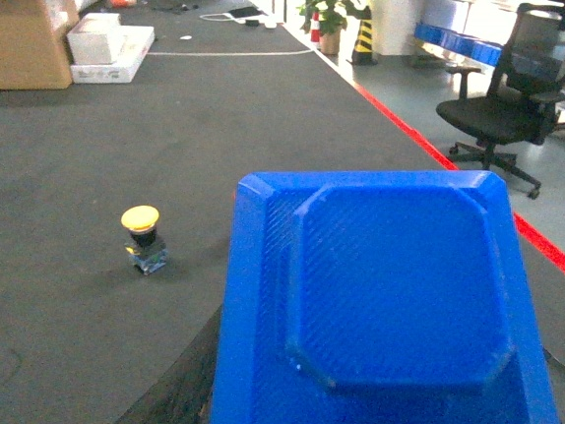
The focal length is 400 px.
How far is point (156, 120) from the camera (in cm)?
89.3
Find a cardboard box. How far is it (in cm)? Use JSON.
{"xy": [139, 35], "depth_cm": 135.3}
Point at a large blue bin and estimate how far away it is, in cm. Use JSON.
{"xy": [377, 276], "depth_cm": 6.3}
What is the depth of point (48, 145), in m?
0.757
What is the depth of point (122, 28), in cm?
138.0
